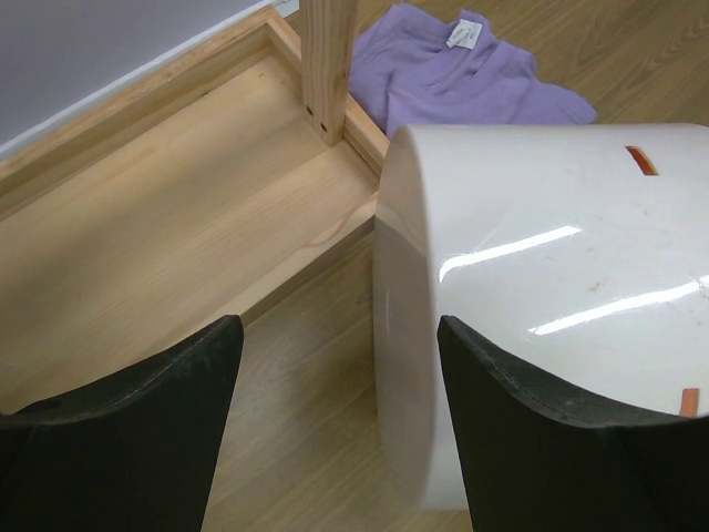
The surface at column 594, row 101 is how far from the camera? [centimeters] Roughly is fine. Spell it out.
fifty centimetres
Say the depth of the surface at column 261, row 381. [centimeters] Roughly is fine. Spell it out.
forty centimetres
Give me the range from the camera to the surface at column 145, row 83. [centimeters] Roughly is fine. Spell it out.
forty centimetres
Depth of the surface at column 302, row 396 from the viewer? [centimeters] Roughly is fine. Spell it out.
forty centimetres
